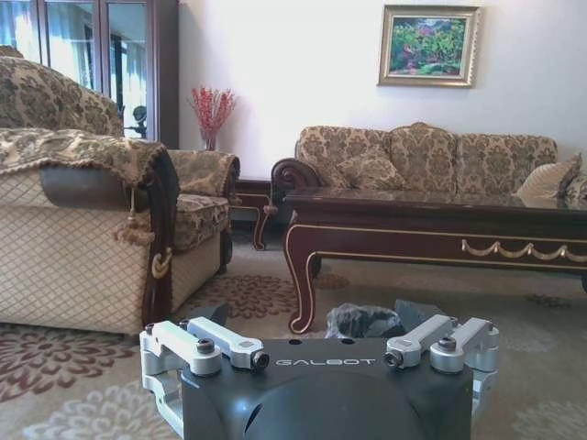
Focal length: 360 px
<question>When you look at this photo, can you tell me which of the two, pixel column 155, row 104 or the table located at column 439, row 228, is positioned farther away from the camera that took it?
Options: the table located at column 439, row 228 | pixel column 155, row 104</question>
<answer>pixel column 155, row 104</answer>
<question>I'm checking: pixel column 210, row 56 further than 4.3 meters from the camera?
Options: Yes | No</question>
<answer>No</answer>
